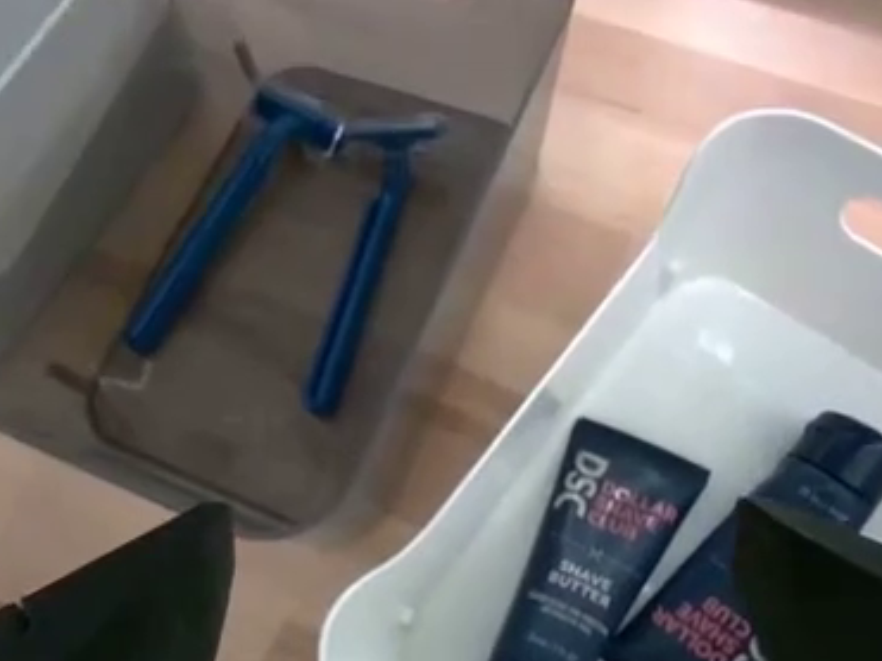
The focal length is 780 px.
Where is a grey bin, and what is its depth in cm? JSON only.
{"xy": [184, 424], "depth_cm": 28.1}
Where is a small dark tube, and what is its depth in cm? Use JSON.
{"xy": [628, 488], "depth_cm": 24.6}
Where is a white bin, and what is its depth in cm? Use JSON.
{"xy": [766, 322], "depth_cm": 26.5}
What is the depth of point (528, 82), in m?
0.275
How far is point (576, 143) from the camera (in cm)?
30.2
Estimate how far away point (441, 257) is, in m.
0.290
